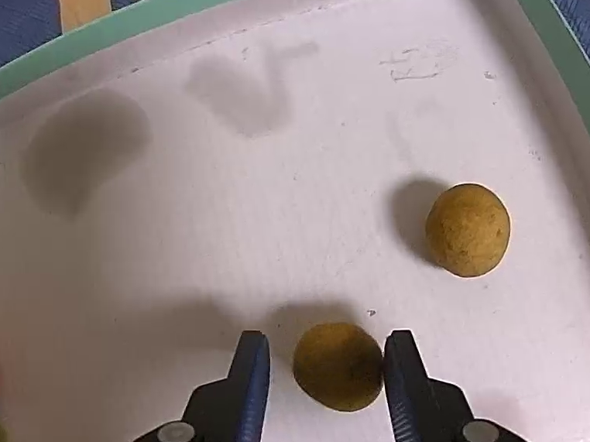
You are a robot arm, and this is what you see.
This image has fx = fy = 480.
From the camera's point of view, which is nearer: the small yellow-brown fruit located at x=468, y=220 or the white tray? the small yellow-brown fruit
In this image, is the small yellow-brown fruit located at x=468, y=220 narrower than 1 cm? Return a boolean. false
